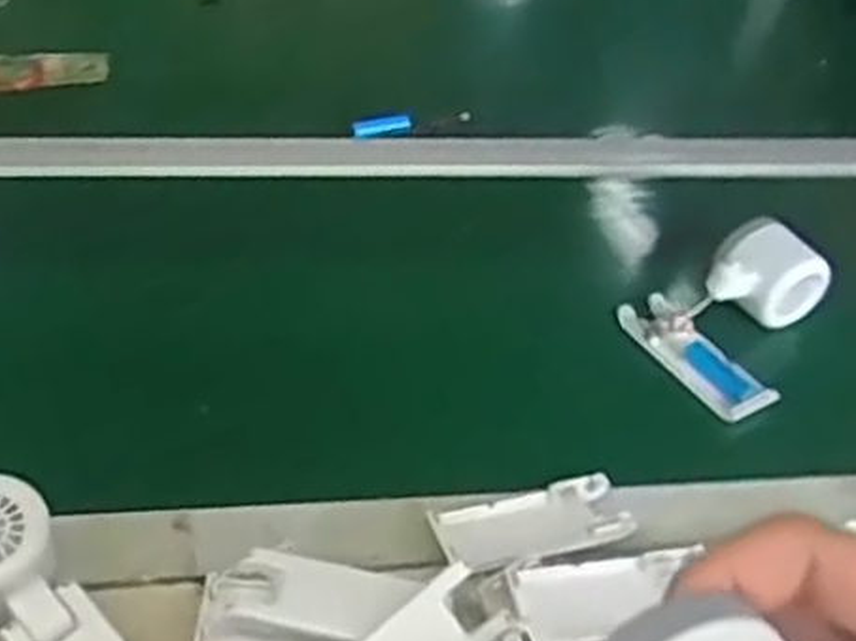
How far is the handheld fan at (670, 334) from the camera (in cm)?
70.9
